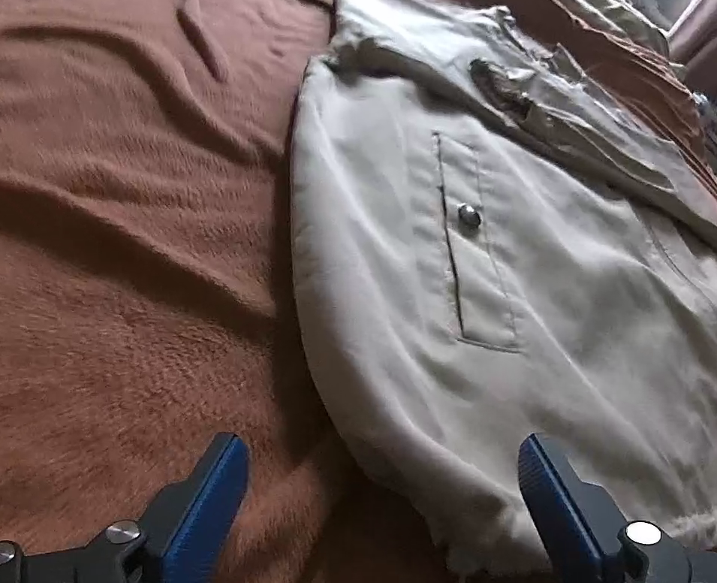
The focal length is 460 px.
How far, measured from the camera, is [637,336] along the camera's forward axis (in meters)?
0.236

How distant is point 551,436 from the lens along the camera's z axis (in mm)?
160

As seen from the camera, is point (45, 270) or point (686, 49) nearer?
point (45, 270)

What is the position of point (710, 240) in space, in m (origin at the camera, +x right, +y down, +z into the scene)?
(0.413, -0.066, 0.422)

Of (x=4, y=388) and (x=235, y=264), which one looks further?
(x=235, y=264)

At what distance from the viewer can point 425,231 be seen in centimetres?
21.3

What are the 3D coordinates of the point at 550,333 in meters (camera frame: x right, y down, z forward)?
(0.090, 0.019, 0.200)

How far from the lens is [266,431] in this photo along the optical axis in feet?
0.447

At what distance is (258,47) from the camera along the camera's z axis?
29.1 cm

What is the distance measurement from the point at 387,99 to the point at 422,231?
0.119 metres

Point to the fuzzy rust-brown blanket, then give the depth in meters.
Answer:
(22,245), 0.134 meters

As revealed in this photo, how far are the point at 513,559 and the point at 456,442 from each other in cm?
4.3

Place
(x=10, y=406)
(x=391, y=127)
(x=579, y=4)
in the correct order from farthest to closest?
(x=579, y=4) > (x=391, y=127) > (x=10, y=406)

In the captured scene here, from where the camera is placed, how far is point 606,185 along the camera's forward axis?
14.91 inches

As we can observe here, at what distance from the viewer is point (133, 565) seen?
6.5cm

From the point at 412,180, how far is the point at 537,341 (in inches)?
4.12

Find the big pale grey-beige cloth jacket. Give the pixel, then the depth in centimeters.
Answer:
[525,274], 22.1 centimeters

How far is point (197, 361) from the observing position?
0.461ft

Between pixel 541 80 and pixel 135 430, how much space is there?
1.664 ft
